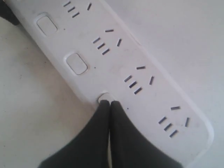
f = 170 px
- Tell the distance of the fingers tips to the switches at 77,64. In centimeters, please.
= 5.4
